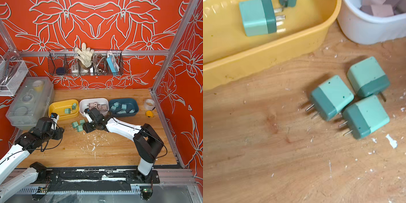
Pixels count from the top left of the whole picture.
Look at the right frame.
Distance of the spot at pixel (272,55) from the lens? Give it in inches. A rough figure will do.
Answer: 10in.
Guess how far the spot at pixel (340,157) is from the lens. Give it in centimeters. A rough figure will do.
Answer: 25cm.
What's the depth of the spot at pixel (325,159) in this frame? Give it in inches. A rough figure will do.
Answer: 10in.
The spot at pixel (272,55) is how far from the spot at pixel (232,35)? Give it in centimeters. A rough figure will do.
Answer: 9cm.
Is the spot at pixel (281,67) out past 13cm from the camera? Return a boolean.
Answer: True
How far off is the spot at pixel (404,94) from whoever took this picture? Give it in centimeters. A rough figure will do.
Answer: 28cm.
